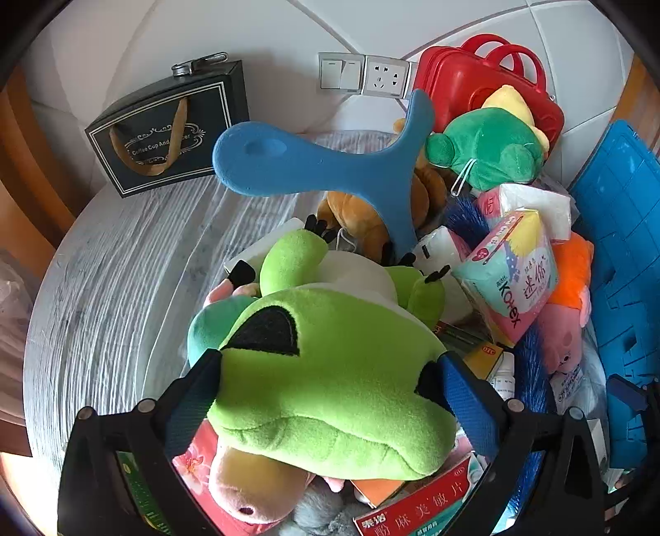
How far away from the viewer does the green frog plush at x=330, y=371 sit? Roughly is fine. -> Around 9 cm
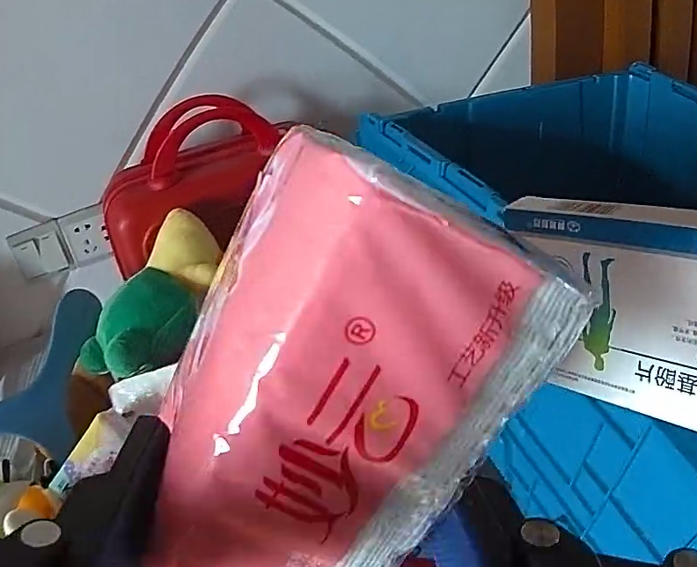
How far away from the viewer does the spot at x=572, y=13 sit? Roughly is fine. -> Around 72 cm
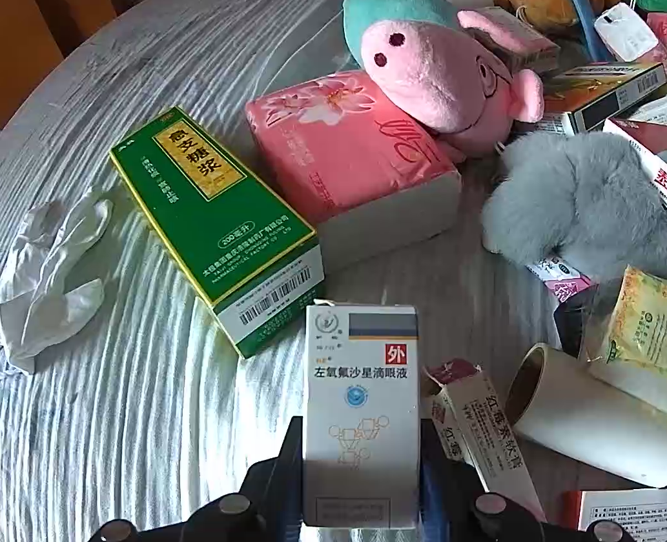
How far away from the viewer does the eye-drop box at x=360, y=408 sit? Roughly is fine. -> Around 10 cm
